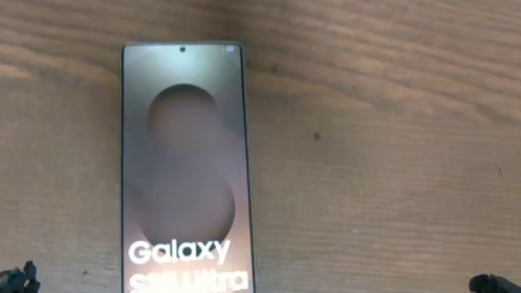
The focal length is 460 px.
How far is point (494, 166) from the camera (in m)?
0.324
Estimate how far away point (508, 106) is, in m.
0.338
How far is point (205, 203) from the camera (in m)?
0.274
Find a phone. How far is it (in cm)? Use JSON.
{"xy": [187, 258], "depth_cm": 26.5}
